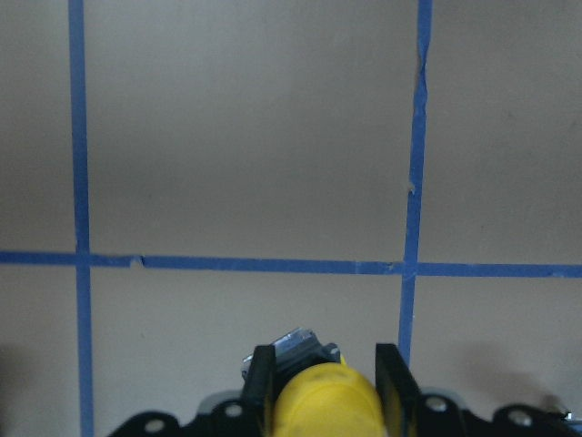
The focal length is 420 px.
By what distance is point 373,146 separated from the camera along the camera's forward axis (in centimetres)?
30.6

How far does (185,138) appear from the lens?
0.302 meters

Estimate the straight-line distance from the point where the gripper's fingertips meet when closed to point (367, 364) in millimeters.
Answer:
178

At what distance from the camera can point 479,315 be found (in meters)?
0.322

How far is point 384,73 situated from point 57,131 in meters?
0.235

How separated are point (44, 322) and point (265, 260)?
0.171 metres

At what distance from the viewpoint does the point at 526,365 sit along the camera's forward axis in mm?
327

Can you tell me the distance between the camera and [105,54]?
0.965 ft

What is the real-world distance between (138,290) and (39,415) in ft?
0.413

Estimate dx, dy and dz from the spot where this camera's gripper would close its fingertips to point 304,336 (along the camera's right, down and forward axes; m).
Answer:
(-0.007, -0.010, 0.012)

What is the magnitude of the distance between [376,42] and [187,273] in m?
0.214

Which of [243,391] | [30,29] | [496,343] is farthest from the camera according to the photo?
[496,343]

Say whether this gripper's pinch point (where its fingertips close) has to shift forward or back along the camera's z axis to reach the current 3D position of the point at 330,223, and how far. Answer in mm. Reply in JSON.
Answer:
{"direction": "forward", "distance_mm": 151}

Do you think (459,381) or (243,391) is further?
(459,381)

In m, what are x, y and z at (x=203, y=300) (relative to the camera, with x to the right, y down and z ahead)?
(-0.067, 0.061, 0.315)

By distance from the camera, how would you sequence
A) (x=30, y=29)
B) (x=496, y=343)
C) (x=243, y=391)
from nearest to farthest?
(x=243, y=391) → (x=30, y=29) → (x=496, y=343)

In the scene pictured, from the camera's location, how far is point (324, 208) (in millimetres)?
310

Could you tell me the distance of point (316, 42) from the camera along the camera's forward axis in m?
0.297

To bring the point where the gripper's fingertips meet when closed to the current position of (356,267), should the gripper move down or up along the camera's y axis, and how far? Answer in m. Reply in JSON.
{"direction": "up", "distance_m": 0.021}

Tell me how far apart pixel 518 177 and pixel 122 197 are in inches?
11.40

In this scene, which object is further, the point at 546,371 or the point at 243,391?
the point at 546,371

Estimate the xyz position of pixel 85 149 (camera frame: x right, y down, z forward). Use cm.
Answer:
(-14.8, -4.9, 30.1)

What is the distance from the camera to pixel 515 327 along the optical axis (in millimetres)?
323

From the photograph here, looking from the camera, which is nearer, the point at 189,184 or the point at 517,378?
the point at 189,184

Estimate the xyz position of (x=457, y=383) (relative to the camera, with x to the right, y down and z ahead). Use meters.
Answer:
(0.128, 0.128, 0.327)

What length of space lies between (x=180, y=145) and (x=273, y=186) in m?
0.072

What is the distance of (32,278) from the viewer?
30.9 centimetres
